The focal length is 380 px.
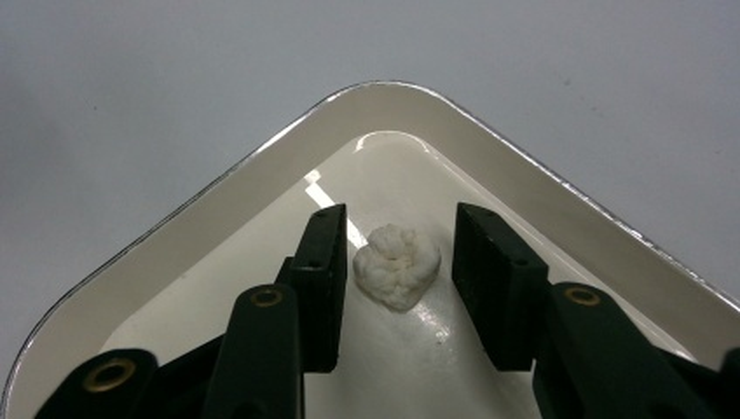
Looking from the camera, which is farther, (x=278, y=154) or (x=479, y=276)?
(x=278, y=154)

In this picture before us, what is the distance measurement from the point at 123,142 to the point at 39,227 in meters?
0.043

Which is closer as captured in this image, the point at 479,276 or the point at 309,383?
the point at 479,276

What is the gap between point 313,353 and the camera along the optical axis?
7.3 centimetres

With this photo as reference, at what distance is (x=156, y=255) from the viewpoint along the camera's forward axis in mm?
114

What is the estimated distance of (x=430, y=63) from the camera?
0.155 meters

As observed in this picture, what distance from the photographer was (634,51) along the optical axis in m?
0.147

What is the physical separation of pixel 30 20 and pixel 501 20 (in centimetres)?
23.7

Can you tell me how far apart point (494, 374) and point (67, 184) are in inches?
6.59

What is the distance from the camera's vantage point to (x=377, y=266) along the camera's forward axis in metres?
0.107

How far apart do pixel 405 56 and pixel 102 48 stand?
14.7cm

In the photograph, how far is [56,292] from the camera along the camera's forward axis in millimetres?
127

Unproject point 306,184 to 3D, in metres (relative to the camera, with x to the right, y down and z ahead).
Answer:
(-0.022, -0.009, 0.134)

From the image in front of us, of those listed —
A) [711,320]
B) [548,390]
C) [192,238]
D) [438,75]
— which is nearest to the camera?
[548,390]

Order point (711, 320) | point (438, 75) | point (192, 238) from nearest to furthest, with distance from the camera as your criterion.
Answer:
point (711, 320)
point (192, 238)
point (438, 75)

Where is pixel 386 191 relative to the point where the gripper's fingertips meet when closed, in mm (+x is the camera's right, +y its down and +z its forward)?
(-3, -13, 17)

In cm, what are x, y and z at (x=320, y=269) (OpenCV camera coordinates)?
(-0.9, 1.1, 7.0)

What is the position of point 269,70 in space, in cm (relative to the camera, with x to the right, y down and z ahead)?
(-4.3, -6.0, 16.3)

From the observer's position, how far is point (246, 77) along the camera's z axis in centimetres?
16.3

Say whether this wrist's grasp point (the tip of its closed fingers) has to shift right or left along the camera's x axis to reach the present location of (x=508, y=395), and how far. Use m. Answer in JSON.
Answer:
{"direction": "right", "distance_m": 0.028}

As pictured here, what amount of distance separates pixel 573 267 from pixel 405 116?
7.2cm

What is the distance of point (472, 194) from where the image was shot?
125 millimetres

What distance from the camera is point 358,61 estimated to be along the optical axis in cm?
16.0

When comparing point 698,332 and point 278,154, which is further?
point 278,154

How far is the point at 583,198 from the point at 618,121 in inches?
2.08

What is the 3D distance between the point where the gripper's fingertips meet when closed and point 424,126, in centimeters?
4.1

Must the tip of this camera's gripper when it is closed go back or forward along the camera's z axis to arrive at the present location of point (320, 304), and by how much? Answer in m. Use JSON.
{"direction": "back", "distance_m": 0.042}
